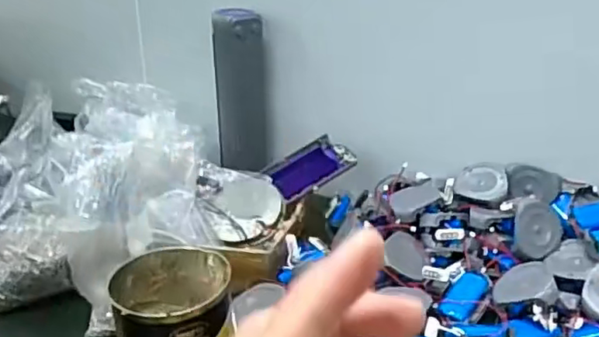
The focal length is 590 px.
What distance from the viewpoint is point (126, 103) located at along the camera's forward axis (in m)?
1.067

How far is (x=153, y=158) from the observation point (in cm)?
73.6

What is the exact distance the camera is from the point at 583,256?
2.359 ft

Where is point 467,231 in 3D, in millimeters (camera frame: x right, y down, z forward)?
(220, 83, 762)

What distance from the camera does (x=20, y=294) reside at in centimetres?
72.5

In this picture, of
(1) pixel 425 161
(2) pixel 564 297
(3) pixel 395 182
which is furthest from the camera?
(1) pixel 425 161

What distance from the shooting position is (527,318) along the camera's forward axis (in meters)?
0.667

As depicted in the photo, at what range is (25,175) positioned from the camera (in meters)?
0.769

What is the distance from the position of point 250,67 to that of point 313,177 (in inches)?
8.24

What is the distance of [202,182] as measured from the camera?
862 millimetres

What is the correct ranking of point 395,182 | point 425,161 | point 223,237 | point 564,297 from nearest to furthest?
point 564,297, point 223,237, point 395,182, point 425,161

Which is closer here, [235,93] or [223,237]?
[223,237]

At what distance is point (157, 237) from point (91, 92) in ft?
1.490

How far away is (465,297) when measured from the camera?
0.698 m

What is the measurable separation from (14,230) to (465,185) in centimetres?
58.0

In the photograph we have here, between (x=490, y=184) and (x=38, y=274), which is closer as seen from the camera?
(x=38, y=274)

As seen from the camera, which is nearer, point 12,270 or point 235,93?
point 12,270

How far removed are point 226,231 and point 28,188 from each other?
25.5 cm

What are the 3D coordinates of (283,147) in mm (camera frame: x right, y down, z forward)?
(-27, -37, 1031)

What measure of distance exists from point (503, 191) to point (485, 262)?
0.367 feet

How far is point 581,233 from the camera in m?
0.723

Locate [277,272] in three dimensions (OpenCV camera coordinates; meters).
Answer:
(-0.028, 0.132, 0.751)

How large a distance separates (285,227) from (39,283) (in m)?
0.302
